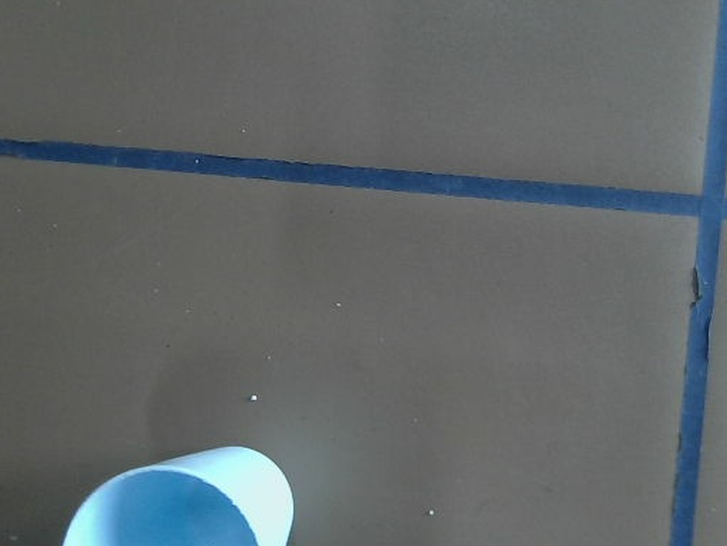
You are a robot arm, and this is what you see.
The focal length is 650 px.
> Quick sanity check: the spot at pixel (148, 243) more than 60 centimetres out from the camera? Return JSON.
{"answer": false}
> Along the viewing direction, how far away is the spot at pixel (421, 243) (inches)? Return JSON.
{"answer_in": 12.2}
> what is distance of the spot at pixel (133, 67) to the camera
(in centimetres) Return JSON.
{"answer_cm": 33.2}
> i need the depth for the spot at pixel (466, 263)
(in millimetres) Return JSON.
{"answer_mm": 307}
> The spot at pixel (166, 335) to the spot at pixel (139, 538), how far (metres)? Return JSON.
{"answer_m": 0.093}
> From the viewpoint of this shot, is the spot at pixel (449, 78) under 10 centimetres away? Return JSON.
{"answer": false}
